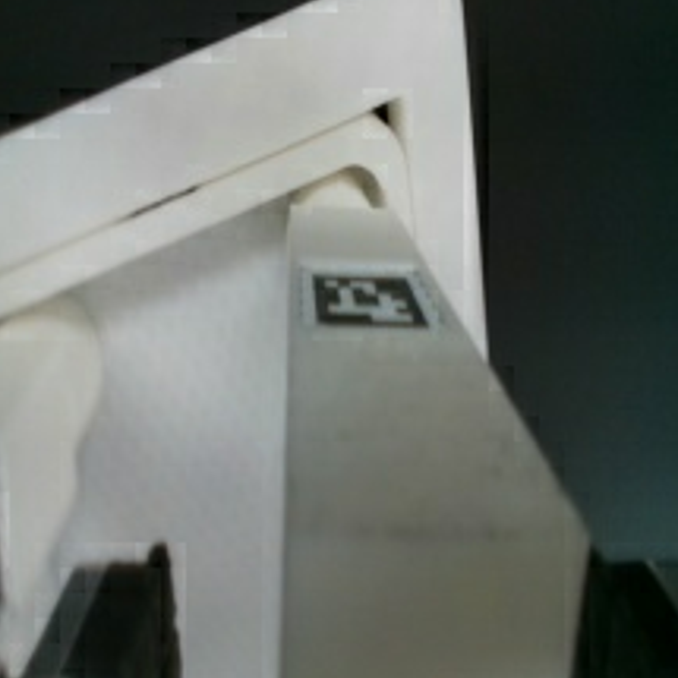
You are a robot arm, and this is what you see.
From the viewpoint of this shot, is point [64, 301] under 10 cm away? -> no
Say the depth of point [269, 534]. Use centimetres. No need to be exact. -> Roughly 20 cm.
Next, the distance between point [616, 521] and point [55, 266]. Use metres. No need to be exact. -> Best guess: 0.23 m.
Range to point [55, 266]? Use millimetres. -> Its depth is about 148 mm.
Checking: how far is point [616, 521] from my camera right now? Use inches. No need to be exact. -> Maybe 9 in.
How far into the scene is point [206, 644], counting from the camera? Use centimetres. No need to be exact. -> 21 cm, roughly.
